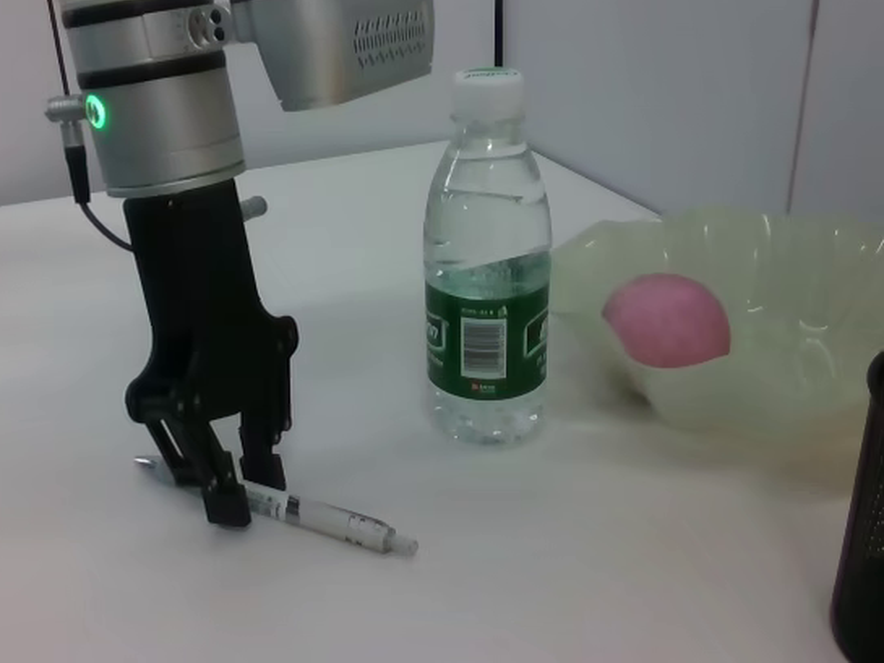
The span of the bottle at x=485, y=274 from edge to edge is 0.058 m.
From where the picture was taken, the fruit plate at x=803, y=290 is about 0.579 m away.
The camera sees the pink peach at x=669, y=318 at a depth of 0.494 m.
The camera sees the bottle at x=485, y=274 at a depth of 0.446 m.
